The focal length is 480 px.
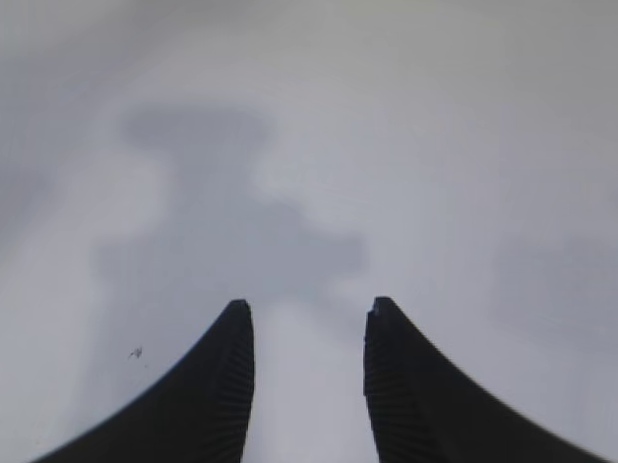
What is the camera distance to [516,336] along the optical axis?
12.06 inches

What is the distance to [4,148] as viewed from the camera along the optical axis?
31.0cm

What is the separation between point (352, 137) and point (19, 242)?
22.1cm

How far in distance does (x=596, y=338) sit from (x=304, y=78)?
256 millimetres

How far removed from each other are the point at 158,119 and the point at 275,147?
0.261 feet

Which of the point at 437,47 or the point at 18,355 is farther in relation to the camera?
the point at 437,47

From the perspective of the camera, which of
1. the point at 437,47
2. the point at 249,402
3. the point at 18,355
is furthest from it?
the point at 437,47

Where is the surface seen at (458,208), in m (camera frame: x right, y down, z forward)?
(0.099, -0.015, 0.322)

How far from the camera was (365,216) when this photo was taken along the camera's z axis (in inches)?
12.46

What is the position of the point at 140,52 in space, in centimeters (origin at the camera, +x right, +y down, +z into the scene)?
(-11.6, -12.4, 33.1)

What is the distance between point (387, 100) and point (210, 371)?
28.5 cm

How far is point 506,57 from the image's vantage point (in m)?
0.35

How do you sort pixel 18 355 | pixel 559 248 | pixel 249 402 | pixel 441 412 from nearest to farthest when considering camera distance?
pixel 441 412, pixel 249 402, pixel 18 355, pixel 559 248

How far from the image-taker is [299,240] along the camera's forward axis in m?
0.31

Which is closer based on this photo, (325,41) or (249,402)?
(249,402)

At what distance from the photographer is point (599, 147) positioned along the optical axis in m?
0.34

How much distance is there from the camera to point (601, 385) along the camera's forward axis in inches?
11.94

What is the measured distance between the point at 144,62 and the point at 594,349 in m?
0.35

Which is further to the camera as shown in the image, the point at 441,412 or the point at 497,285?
the point at 497,285

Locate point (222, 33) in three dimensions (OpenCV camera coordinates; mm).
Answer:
(-61, -140, 338)

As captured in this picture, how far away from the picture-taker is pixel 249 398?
0.361 ft

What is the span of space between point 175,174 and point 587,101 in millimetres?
294

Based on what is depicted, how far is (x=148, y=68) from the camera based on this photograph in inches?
12.94
